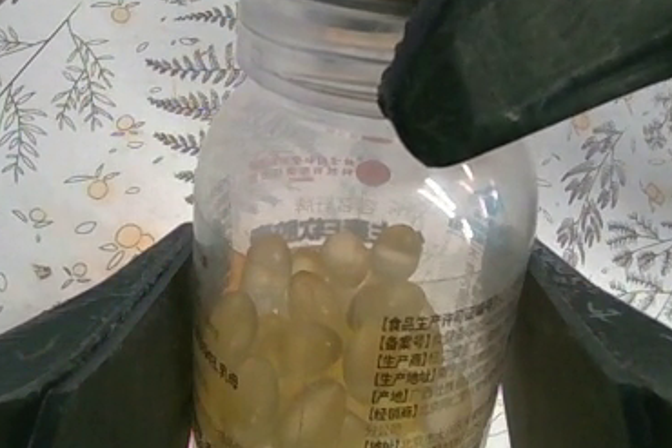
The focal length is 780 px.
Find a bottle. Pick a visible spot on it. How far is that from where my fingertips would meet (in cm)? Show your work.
Where the fingertips would meet: pixel (349, 242), depth ≈ 14.9 cm
Bottle: pixel (360, 254), depth ≈ 10.1 cm
Forward = object depth - fingertip depth = 10.1 - 14.9 = -4.8 cm
Right of the fingertips ≈ 0.2 cm
Down from the fingertips ≈ -0.4 cm
Straight-line distance = sqrt(forward^2 + right^2 + down^2) = sqrt((-4.8)^2 + 0.2^2 + (-0.4)^2) = 4.8 cm
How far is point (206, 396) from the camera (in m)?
0.12
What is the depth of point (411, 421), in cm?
10.6
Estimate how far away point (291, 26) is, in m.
0.10
